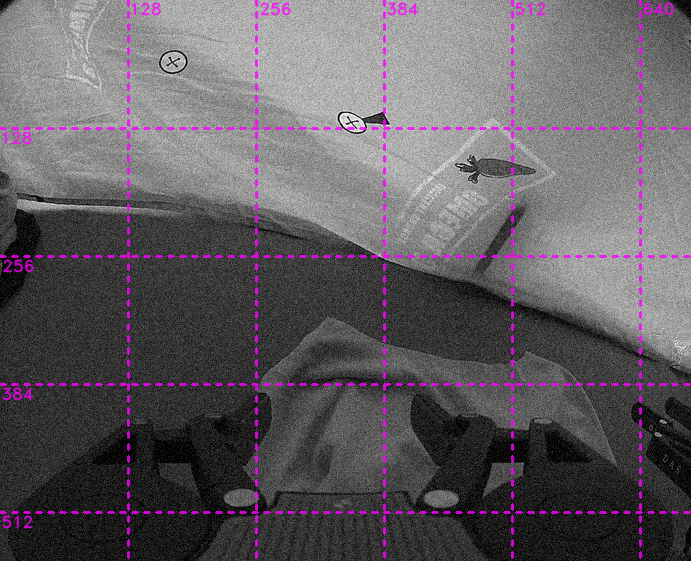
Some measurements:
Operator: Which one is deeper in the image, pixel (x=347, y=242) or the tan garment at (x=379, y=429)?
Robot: Pixel (x=347, y=242).
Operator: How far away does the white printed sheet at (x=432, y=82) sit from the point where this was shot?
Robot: 0.236 metres.
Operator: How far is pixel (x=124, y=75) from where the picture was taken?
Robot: 0.257 metres.
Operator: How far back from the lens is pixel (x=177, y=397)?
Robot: 0.230 metres.
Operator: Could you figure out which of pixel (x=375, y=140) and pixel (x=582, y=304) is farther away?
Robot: Pixel (x=582, y=304).
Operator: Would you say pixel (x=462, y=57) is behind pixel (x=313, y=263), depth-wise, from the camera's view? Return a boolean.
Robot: False
